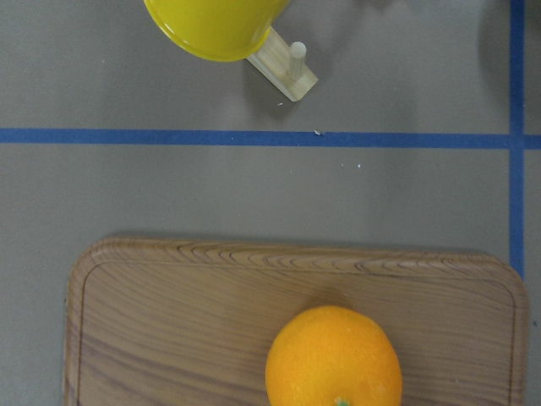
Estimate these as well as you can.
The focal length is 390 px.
**Question:** What depth would a depth sensor at the camera report for the spot at 69,261? No need to be exact.
**Answer:** approximately 27 cm

**Question:** Depth estimate for the spot at 521,299, please. No need to be exact.
**Answer:** approximately 26 cm

**Question:** Checking: how far is the spot at 339,52 from the spot at 296,130? No need to be exact.
**Answer:** approximately 6 cm

